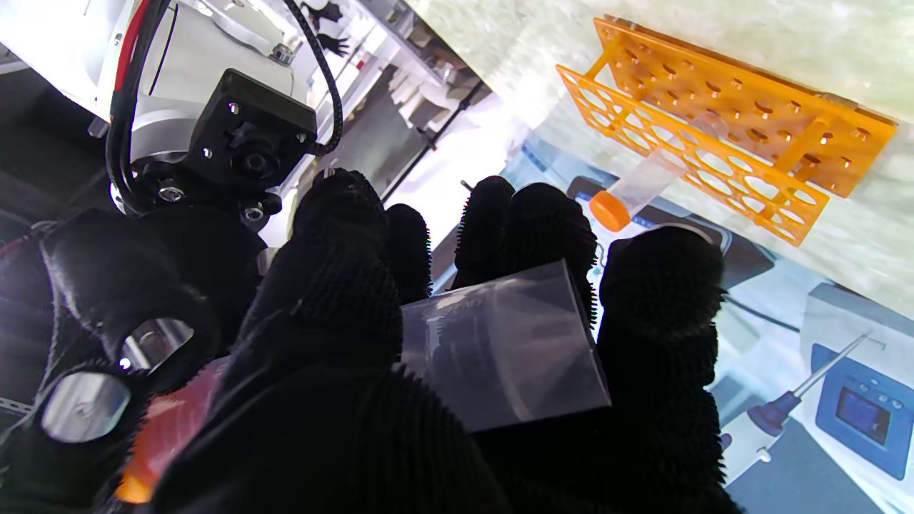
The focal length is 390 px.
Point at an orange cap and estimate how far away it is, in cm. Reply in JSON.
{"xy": [608, 208], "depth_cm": 30.4}
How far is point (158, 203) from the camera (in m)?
0.176
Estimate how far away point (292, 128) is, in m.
0.165
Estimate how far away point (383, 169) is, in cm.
167.0
